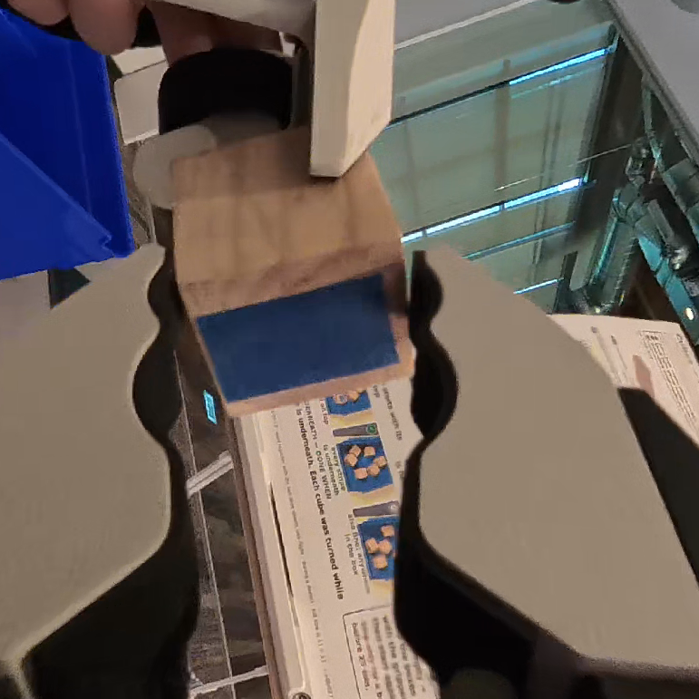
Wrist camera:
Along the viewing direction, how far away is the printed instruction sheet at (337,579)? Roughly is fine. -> 48 cm
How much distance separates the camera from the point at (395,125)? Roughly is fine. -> 452 cm
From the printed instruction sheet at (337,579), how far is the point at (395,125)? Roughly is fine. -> 434 cm
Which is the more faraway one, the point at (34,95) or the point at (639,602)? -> the point at (34,95)
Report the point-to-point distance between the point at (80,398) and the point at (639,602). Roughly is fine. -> 7 cm
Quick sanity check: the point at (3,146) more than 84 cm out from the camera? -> nope
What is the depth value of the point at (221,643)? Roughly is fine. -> 280 cm
